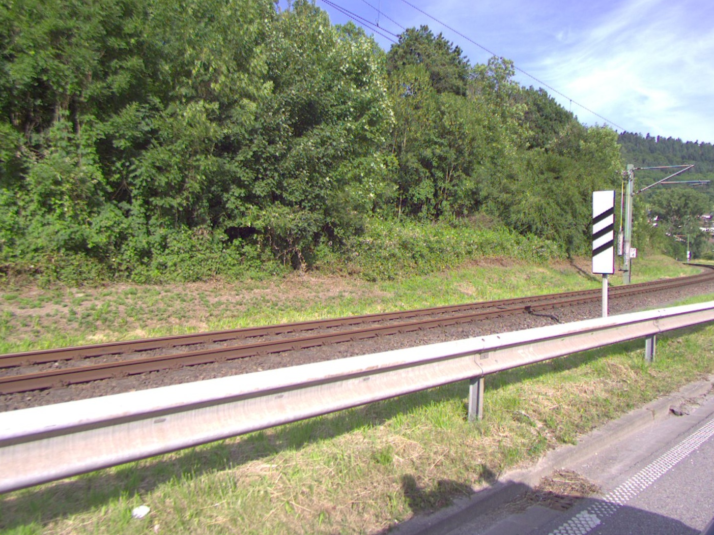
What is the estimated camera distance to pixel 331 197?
21662 millimetres

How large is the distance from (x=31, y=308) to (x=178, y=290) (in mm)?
4105

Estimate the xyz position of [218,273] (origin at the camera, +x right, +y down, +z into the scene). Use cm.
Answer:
(-479, 19, 1726)

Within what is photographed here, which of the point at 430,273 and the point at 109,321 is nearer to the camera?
the point at 109,321

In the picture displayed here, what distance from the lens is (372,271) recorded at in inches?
880

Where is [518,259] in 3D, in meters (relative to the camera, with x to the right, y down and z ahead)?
(10.73, -0.57, 34.05)

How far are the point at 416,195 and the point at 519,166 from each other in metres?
12.1

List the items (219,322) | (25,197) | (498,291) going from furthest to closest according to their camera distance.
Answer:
1. (498,291)
2. (25,197)
3. (219,322)

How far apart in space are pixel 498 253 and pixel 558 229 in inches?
510

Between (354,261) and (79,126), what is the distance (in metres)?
11.6

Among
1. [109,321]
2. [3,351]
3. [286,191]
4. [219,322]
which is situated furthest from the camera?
[286,191]

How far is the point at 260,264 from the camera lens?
60.7 ft

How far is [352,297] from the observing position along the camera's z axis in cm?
1799

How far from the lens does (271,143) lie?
68.0ft

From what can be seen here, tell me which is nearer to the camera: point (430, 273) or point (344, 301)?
point (344, 301)

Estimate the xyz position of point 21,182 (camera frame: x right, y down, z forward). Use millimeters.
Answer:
(-9929, -2416, 14537)

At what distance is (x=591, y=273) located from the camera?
39.8 m

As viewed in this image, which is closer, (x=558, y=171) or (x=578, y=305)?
(x=578, y=305)

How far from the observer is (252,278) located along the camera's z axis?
58.8ft

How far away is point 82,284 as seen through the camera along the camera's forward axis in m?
13.8

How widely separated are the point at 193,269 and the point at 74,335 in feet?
19.0

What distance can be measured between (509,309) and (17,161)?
566 inches

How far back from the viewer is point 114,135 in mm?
15003
